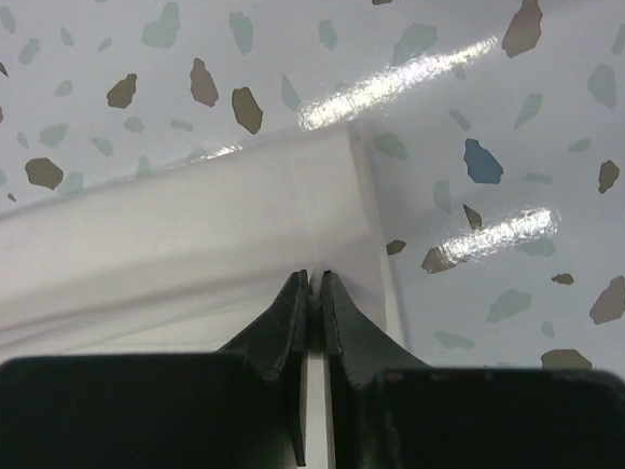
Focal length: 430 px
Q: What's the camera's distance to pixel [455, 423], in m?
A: approx. 0.031 m
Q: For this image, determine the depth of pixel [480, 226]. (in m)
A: approx. 0.181 m
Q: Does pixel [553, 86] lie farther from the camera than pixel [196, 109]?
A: nope
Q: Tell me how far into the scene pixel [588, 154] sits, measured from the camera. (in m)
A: approx. 0.167 m
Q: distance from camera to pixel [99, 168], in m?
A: approx. 0.208 m
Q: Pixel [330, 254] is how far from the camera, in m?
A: approx. 0.196 m
